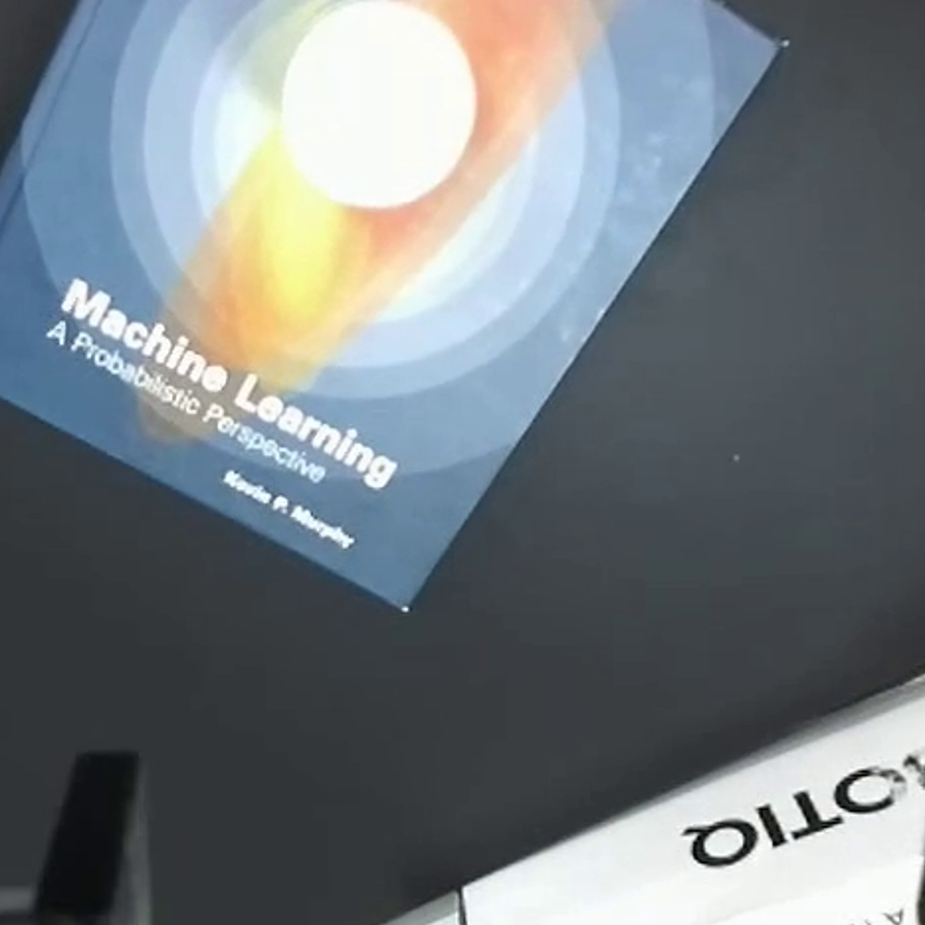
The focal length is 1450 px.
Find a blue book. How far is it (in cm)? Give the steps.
Location: (365, 325)
Opposite edges: (65, 37), (598, 317)
Span in pixels = √((598 - 65)² + (317 - 37)²) = 602 px
Real span ≈ 20.6 cm
Distance = focal length · real span / span in pixels = 1450 · 20.6 / 602 = 49.6 cm
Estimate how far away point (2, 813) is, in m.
0.67
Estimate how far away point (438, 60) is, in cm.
40.5
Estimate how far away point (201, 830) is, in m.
0.67
